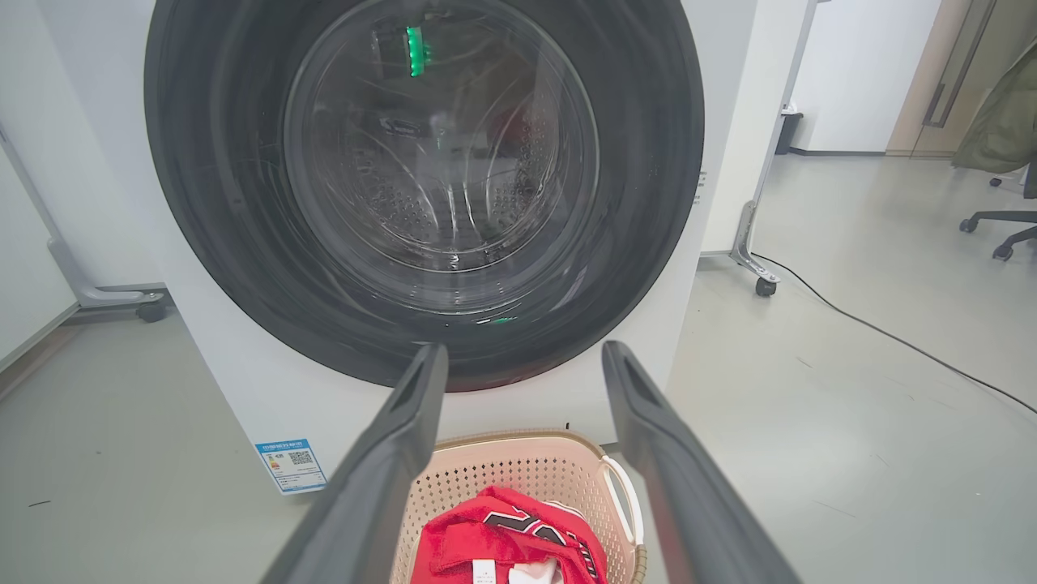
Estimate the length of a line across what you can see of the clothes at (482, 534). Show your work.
Actual span: about 19.8 cm
Edges: (420, 534), (595, 534)
Span in the image = 595 - 420 = 175 px
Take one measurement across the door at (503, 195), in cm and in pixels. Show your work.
Actual span: about 46.8 cm
Edges: (164, 195), (693, 195)
Span in the image = 693 - 164 = 529 px
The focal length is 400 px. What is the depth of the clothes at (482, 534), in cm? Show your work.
Distance = focal length * actual span / span in the image = 400 * 19.8 / 175 = 45.3 cm
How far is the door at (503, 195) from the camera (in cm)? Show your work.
Distance = focal length * actual span / span in the image = 400 * 46.8 / 529 = 35.4 cm
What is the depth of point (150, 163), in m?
0.330
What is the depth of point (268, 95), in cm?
31.8
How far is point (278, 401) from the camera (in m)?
0.472
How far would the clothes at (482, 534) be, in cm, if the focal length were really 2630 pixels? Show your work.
Distance = focal length * actual span / span in the image = 2630 * 19.8 / 175 = 297.6 cm
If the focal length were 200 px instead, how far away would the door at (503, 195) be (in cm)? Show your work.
Distance = focal length * actual span / span in the image = 200 * 46.8 / 529 = 17.7 cm
